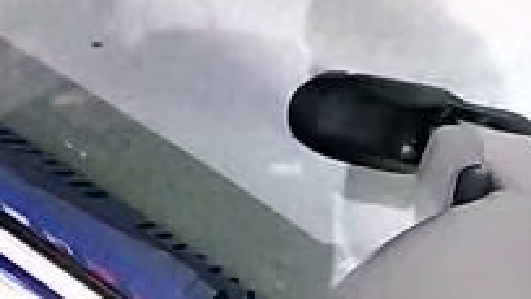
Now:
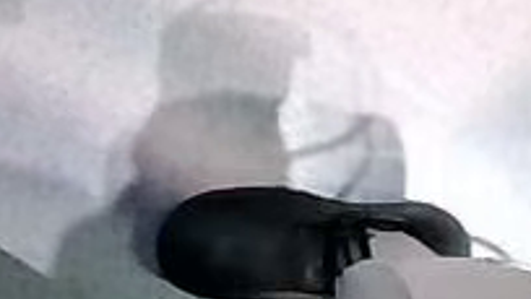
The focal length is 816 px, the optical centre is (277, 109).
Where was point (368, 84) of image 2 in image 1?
[464, 6]
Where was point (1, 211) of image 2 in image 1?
[169, 113]
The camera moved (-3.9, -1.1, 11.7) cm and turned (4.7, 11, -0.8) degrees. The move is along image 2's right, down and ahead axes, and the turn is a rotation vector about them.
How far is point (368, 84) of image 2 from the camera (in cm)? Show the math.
In image 1: (464, 6)
Lens distortion: small
Corrected for the turn = (464, 6) rotated by (-4.7, -11, 0.8) degrees = (304, 77)
Parallax in x = 304 − 368 = -64 px
Pixels from centre = 304 − 277 = 27 px
Depth = (focal length × move right − pixels from centre × move ahead) / parallax = (816 × (-3.9) − 27 × 11.7) / (-64) = (-3182.4 − 315.9) / (-64) = -3498.3 / (-64) = 54.7 cm
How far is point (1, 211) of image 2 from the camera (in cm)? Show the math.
In image 1: (169, 113)
Lens distortion: small
Corrected for the turn = (169, 113) rotated by (-4.7, -11, 0.8) degrees = (2, 179)
Parallax in y = 179 − 211 = -32 px
Pixels from centre = 179 − 109 = 70 px
Depth = (focal length × move down − pixels from centre × move ahead) / parallax = (816 × (-1.1) − 70 × 11.7) / (-32) = (-897.6 − 819) / (-32) = -1716.6 / (-32) = 53.6 cm
